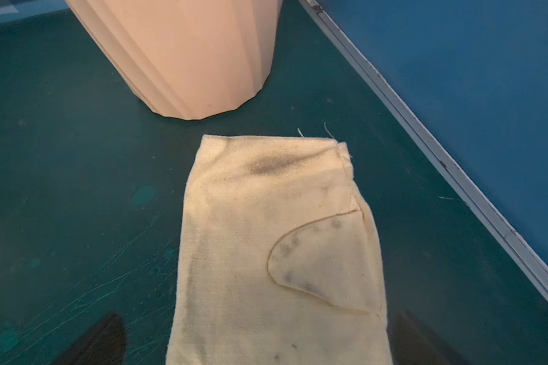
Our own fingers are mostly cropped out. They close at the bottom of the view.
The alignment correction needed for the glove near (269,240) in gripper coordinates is 1 centimetre to the right and 4 centimetres down.
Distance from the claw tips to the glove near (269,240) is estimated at 11 centimetres.
